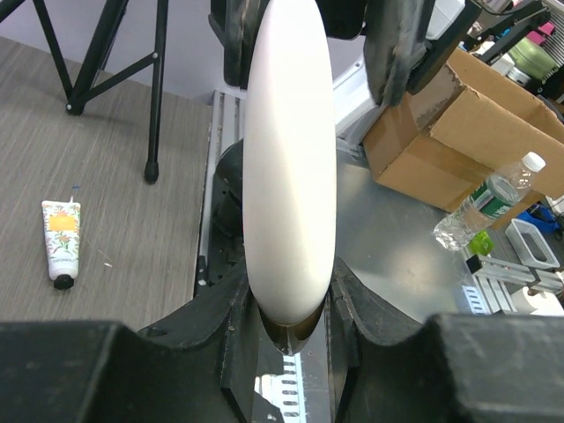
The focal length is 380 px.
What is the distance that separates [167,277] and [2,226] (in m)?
0.175

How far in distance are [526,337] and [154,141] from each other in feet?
1.693

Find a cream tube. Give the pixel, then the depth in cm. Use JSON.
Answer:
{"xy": [61, 242], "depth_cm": 40.2}

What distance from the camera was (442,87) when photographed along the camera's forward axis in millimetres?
619

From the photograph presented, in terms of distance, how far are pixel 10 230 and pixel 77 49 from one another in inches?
13.86

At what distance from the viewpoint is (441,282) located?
65.4 centimetres

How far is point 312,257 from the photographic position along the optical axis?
90 mm

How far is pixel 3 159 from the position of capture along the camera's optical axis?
0.452 m

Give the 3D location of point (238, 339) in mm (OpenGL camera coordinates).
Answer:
(-10, -29, -85)

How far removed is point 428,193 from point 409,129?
0.150 meters

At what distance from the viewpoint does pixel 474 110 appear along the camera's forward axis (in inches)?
23.51

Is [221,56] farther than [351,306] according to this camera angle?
Yes

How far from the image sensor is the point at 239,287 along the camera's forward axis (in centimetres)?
10.4

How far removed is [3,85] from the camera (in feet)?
1.711

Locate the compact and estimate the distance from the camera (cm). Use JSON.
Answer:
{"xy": [289, 159], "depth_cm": 8.3}

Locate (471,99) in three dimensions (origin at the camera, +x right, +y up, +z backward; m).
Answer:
(0.297, 0.176, -0.584)

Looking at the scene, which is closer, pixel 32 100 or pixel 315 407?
pixel 315 407

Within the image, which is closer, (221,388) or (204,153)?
(221,388)

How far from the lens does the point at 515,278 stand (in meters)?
0.744
